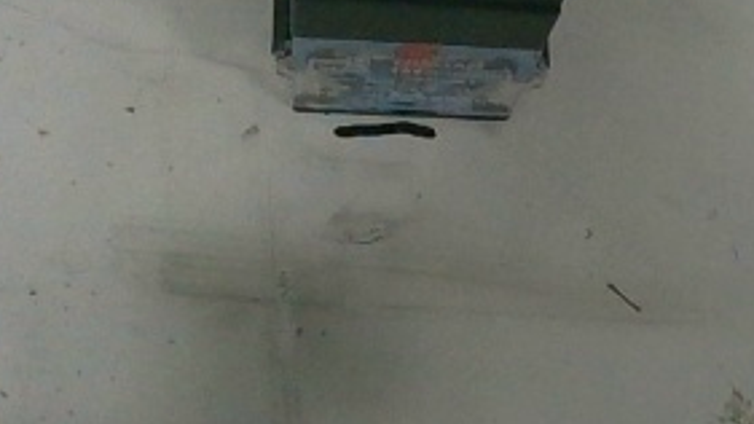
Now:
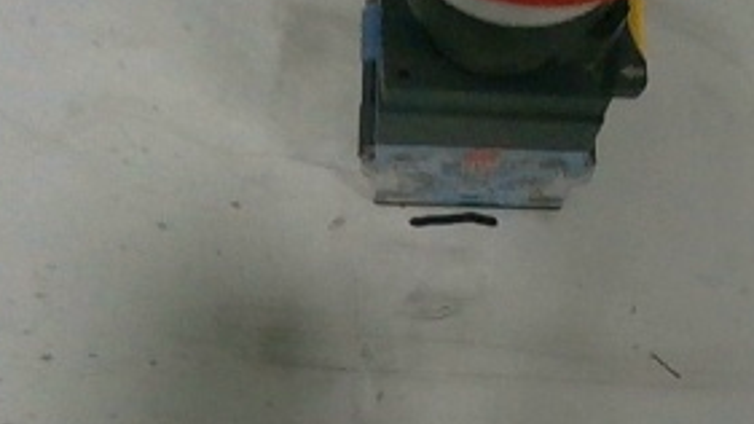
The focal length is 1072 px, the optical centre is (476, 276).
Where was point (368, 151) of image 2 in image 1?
[284, 46]
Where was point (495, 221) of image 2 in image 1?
[432, 132]
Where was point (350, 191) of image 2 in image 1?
[265, 96]
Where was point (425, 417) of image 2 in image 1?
[351, 355]
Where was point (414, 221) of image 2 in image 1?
[339, 131]
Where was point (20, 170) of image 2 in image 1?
out of view
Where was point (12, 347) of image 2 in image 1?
out of view
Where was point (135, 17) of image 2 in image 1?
out of view
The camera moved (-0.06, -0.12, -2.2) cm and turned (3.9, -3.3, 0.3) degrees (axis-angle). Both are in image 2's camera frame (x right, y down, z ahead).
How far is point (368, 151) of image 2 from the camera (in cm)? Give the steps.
Match in image 1: (284, 46)
Lens distortion: small
Without the rotation = (284, 46) rotated by (-3.9, 3.3, -0.3) degrees = (348, 124)
Shift in y = 124 − 151 = -27 px
Pixels from centre = 124 − 276 = -152 px
Depth = (focal length × move down − pixels from centre × move ahead) / shift = (1072 × (-0.12) − (-152) × (-2.2)) / (-27) = (-128.64 − 334.4) / (-27) = -463.04 / (-27) = 17.1 cm
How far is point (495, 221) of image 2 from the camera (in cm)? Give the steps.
Match in image 1: (432, 132)
Lens distortion: small
Without the rotation = (432, 132) rotated by (-3.9, 3.3, -0.3) degrees = (493, 206)
Shift in y = 206 − 221 = -15 px
Pixels from centre = 206 − 276 = -70 px
Depth = (focal length × move down − pixels from centre × move ahead) / shift = (1072 × (-0.12) − (-70) × (-2.2)) / (-15) = (-128.64 − 154) / (-15) = -282.64 / (-15) = 18.8 cm
